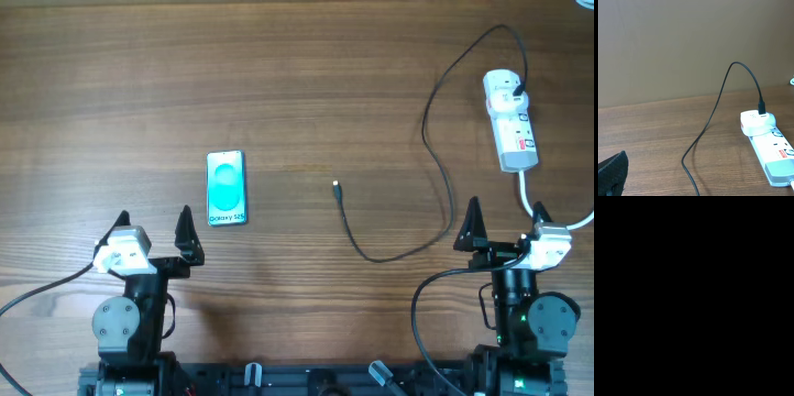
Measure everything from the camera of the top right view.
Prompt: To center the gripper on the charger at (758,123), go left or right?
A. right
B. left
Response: A.

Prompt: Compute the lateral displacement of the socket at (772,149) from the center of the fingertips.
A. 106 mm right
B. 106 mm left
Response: A.

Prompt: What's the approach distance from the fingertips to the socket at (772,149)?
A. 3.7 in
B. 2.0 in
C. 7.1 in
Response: C.

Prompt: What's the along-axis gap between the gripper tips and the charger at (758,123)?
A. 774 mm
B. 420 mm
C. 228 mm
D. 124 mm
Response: C.

